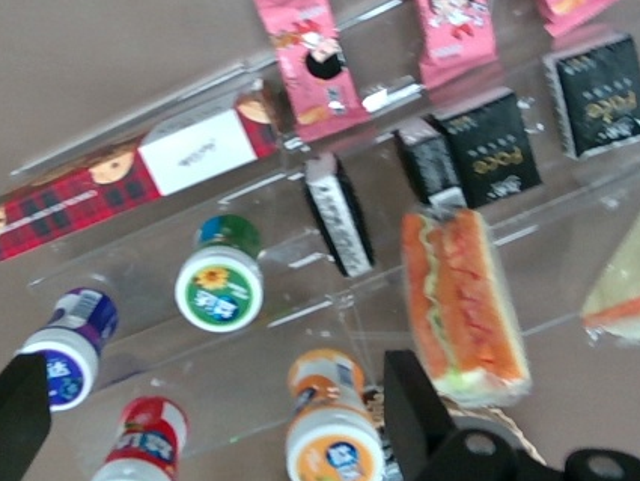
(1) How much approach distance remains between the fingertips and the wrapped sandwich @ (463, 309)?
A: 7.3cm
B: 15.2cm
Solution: B
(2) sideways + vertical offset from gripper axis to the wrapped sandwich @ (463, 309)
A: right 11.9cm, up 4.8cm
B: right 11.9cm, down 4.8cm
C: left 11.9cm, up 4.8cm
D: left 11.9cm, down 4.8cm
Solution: B
